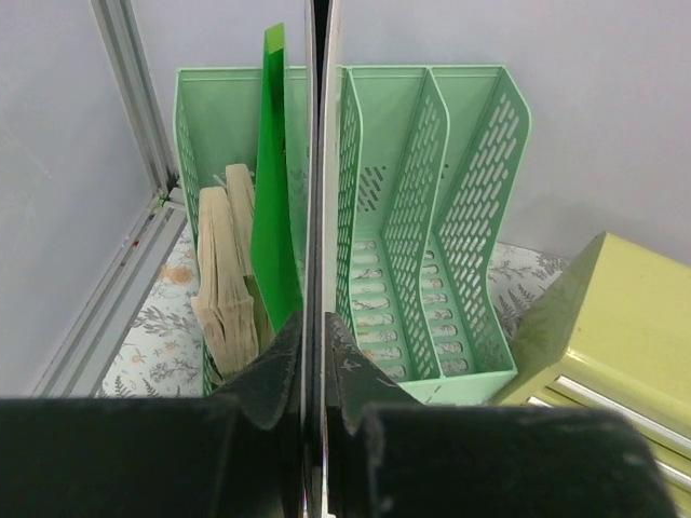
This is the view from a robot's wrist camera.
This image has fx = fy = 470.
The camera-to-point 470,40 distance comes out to 0.473 metres.
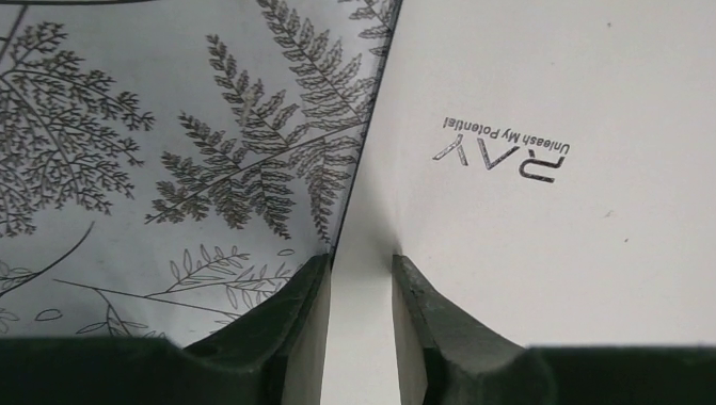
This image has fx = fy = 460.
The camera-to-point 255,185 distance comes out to 0.130 metres.
